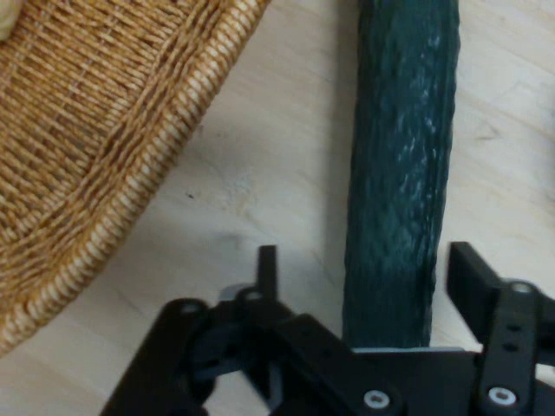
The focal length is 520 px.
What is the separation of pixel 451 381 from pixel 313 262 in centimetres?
12.4

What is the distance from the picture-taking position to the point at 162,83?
0.23 m

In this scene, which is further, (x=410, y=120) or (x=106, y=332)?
(x=106, y=332)

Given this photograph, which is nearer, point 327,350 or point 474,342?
point 327,350

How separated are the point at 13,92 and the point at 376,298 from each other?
0.18 m

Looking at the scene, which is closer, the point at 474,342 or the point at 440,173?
the point at 440,173

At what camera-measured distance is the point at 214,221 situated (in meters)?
0.23

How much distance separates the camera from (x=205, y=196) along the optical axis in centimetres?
23.3

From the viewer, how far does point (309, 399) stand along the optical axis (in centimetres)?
10.3

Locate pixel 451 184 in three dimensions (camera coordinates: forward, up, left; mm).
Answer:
(229, 10, -75)

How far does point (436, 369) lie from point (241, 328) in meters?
0.05

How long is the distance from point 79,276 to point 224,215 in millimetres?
86

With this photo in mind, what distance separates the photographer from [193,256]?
231 mm

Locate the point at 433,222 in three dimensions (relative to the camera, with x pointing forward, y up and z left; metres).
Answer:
(0.196, -0.006, -0.058)

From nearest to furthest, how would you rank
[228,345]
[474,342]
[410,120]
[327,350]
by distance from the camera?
[327,350] → [228,345] → [410,120] → [474,342]

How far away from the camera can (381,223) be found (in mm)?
194

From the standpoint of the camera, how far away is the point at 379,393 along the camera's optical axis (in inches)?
3.71

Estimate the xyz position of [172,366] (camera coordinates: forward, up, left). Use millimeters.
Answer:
(112, -34, 22)

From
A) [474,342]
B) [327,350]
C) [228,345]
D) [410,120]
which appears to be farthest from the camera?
[474,342]

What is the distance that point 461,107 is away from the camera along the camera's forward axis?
0.23m

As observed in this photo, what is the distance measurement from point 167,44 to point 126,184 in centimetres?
9.5

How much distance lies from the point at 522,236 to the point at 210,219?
13.5cm

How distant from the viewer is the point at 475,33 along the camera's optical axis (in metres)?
0.23
